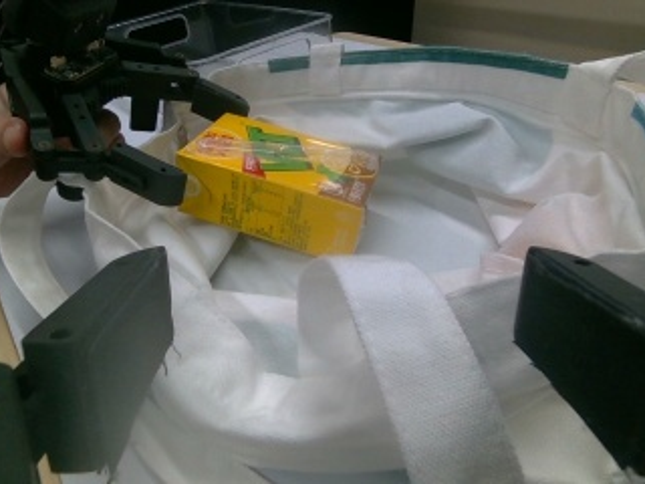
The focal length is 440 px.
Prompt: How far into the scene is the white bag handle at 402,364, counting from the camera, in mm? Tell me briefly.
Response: Around 96 mm.

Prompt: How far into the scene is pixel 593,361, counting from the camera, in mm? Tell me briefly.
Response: Around 75 mm.

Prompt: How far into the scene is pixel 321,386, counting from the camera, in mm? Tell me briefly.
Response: Around 140 mm.

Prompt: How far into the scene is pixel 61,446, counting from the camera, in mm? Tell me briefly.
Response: Around 62 mm.

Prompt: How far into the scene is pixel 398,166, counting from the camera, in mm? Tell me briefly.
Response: Around 301 mm.

